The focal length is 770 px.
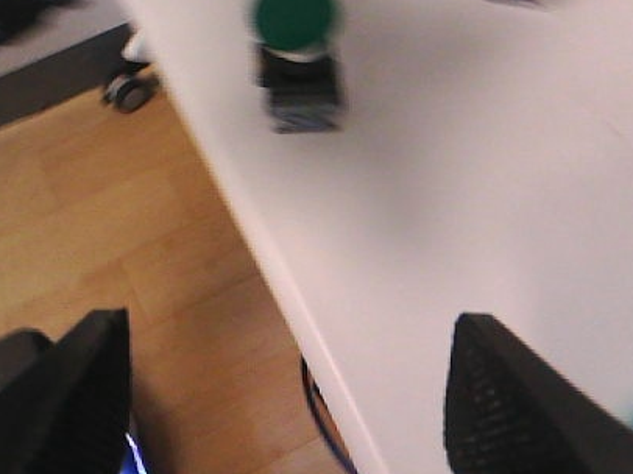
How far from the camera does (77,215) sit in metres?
1.220

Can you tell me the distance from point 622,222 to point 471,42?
11.9 centimetres

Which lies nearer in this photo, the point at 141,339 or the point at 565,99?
the point at 565,99

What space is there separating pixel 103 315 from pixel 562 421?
0.063m

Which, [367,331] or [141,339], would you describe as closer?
[367,331]

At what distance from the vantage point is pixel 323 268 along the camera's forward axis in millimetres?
352

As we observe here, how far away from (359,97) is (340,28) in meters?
0.045

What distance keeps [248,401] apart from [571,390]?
40.64 inches

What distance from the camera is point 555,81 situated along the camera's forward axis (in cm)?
38.9

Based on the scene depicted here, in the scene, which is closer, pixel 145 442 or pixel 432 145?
pixel 432 145

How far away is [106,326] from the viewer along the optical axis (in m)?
0.107

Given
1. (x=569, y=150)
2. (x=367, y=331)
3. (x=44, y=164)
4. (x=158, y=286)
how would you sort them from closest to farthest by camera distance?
1. (x=367, y=331)
2. (x=569, y=150)
3. (x=158, y=286)
4. (x=44, y=164)

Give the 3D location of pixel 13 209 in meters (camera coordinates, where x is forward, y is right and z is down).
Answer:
(1.226, -0.489, -0.044)

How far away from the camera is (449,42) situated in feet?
1.312

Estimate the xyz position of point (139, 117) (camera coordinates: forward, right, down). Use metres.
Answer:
(1.291, -0.302, -0.203)

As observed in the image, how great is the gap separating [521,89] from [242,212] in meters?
0.154

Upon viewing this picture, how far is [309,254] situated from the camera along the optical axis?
0.355m

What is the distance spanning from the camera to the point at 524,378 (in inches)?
3.73

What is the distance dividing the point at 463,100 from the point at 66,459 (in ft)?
1.077

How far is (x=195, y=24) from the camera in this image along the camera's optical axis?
411 millimetres

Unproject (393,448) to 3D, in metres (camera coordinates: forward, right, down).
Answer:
(0.321, 0.031, 0.085)

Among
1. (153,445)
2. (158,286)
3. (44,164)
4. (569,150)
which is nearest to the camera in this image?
(569,150)

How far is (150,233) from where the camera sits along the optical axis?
1.208m
